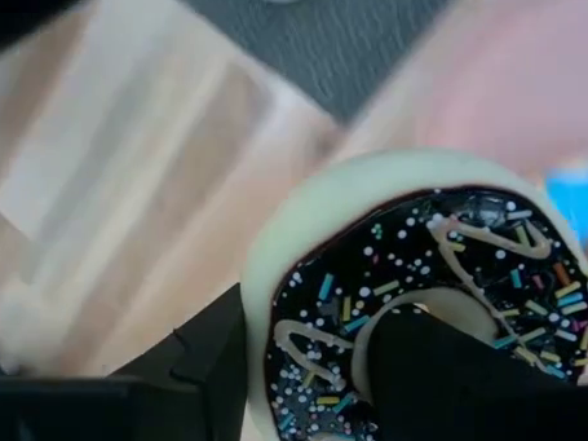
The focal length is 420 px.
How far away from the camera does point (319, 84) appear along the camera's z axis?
0.236 m

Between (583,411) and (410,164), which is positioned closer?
(583,411)

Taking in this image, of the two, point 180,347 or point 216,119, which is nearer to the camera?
point 180,347

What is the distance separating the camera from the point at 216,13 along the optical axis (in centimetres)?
24.1

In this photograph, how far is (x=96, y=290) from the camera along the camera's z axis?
0.927ft

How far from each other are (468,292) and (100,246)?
9.97 inches

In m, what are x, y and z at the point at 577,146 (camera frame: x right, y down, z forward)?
(0.139, -0.036, 0.214)

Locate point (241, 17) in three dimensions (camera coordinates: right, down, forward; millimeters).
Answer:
(-30, -115, 239)

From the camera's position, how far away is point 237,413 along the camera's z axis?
0.274 feet

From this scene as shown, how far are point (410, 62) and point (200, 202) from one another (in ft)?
0.470

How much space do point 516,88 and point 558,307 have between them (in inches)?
6.23

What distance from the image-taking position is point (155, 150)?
0.260 meters

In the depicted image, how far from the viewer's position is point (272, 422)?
9.2 cm

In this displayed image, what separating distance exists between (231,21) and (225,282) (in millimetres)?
155

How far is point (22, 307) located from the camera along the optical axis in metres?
0.297

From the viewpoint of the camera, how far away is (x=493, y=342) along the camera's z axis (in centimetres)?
9.0

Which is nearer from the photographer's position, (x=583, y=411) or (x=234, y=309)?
(x=583, y=411)

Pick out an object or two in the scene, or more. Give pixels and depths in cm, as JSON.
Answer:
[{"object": "dark brown donut", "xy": [372, 251], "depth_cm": 8.4}]
